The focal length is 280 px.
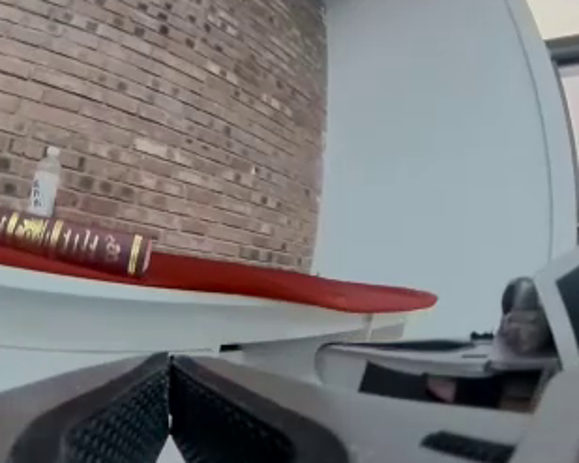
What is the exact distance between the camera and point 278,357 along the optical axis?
91.4cm

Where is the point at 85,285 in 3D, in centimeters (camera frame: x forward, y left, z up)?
(18.0, 15.5, -4.7)

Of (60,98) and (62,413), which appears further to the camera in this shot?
(60,98)

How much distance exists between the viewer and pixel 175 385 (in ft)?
0.309

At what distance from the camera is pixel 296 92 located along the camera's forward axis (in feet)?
4.779

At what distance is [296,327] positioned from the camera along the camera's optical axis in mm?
539

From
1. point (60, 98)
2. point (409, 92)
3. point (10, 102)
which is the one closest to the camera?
point (10, 102)

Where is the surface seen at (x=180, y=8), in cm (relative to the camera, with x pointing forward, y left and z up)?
(88.9, 34.9, 89.7)

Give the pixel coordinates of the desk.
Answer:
[130,300]

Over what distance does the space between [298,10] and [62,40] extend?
1.434 metres

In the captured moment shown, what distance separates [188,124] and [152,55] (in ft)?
0.941

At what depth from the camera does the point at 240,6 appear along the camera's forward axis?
3.757 ft

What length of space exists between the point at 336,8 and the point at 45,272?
2.256 m

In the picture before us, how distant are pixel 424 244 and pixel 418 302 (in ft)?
1.945

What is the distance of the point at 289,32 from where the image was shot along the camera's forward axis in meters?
1.430

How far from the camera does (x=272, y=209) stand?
1.322m

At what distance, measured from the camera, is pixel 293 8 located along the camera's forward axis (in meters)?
1.480

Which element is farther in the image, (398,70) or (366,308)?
(398,70)
